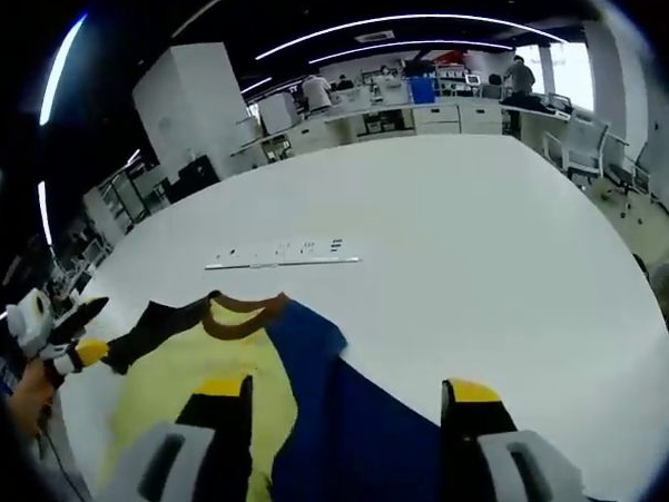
- From where this photo was taken, how far away is the shirt located at (195, 365)? Reply in plain English.
- 0.21 metres or so.
- From where this photo was taken, how far away is the point at (409, 379)? Reply in plain English.
- 0.16 metres or so.
- From where this photo was taken, how far away is the white strip located at (286, 257)? Reply in plain English.
- 0.33 metres or so.
- From where this photo was taken, how far away is the point at (242, 161)? Reply in plain English.
- 2.62 metres or so.
- From where this photo was taken, how far away is the point at (519, 187)? Reply in plain English.
- 0.32 metres or so.
- From where this photo was taken, how far away is the point at (385, 417)? Reply in plain English.
- 0.13 metres or so.
- What distance is the point at (295, 287) from the camera at? Reply in plain English.
- That's 0.28 metres.
- Is the point at (414, 236) farther from the camera than the point at (362, 77)?
- nope
